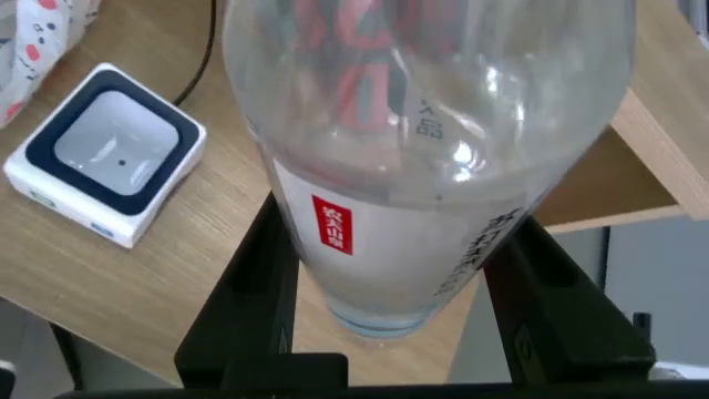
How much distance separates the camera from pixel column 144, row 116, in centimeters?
Around 29.5 centimeters.
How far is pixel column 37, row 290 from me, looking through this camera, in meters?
Around 0.286 meters.
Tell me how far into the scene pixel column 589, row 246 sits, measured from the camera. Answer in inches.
Around 69.8 inches.
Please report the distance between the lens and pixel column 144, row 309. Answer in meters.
Around 0.319 meters.
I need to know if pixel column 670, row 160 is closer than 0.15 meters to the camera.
No.
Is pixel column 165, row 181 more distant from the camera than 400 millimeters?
No.
